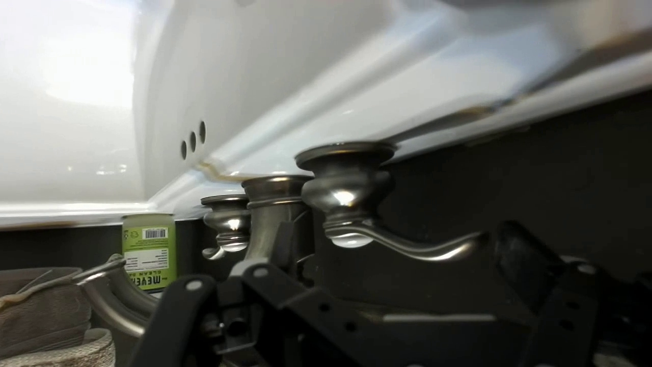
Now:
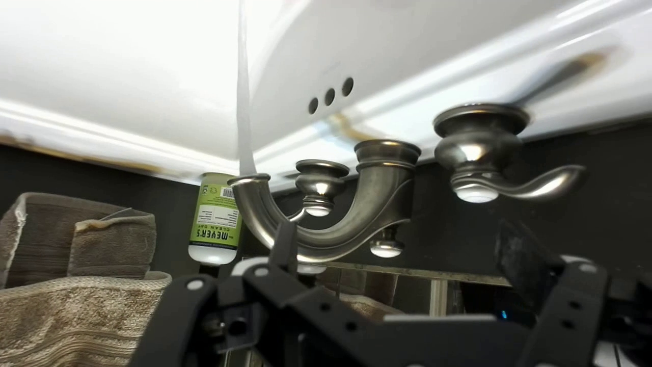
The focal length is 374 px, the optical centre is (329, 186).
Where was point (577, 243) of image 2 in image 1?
[471, 272]
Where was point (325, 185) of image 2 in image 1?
[236, 221]
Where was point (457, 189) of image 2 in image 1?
[333, 238]
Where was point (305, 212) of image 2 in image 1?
[223, 250]
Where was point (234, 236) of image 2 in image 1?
[168, 277]
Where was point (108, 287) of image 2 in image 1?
[39, 363]
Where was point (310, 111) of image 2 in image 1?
[183, 156]
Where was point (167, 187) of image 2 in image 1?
[93, 234]
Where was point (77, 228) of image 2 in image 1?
out of view
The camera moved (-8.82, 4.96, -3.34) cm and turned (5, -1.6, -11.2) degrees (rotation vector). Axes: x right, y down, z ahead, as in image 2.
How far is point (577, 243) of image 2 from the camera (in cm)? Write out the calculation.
In image 1: (471, 272)
Lens distortion: small
With the camera's turn undone = (471, 272) rotated by (-5, 1.6, 11.2) degrees = (464, 336)
Shift in x = 464 - 577 = -113 px
Pixels from centre = 464 - 329 = 135 px
Depth = (focal length × move right - pixels from centre × move ahead) / shift = (374 × (-8.82) - 135 × (-3.34)) / (-113) = (-3298.68 - (-450.9)) / (-113) = -2847.78 / (-113) = 25.2 cm
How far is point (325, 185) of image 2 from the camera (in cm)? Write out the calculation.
In image 1: (236, 221)
Lens distortion: small
With the camera's turn undone = (236, 221) rotated by (-5, 1.6, 11.2) degrees = (238, 236)
Shift in x = 238 - 325 = -87 px
Pixels from centre = 238 - 329 = -91 px
Depth = (focal length × move right - pixels from centre × move ahead) / shift = (374 × (-8.82) - (-91) × (-3.34)) / (-87) = (-3298.68 - 303.94) / (-87) = -3602.62 / (-87) = 41.4 cm
